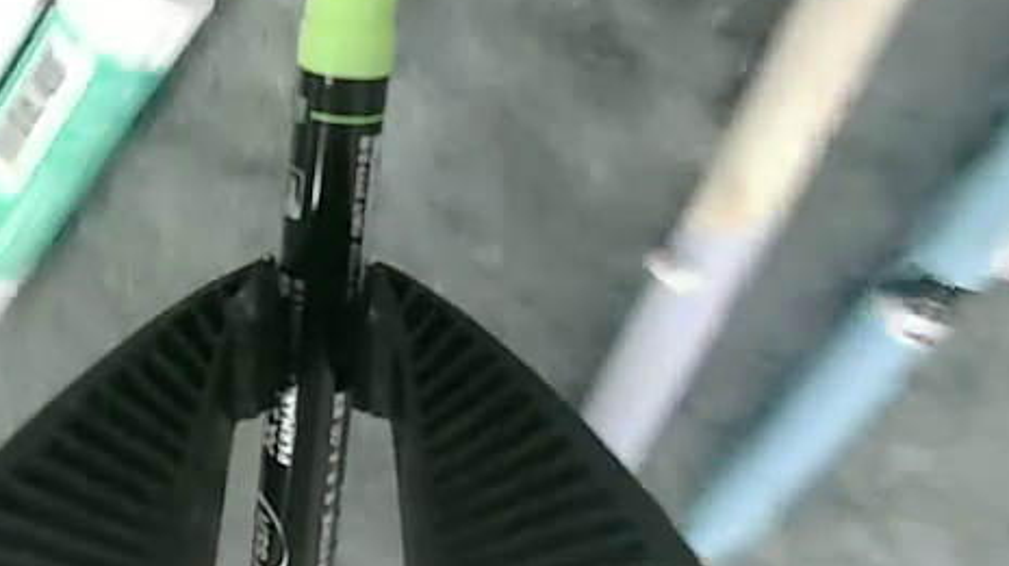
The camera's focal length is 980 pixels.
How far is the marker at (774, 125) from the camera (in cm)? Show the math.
True size ≈ 1.4 cm
Endpoints: (739, 106), (820, 150)
Size in the image = √((820 - 739)² + (150 - 106)²) = 92 px
Distance = focal length · true size / size in the image = 980 · 1.4 / 92 = 14.9 cm
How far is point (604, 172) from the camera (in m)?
0.172
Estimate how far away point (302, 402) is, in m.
0.130
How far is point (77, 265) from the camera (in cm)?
18.8
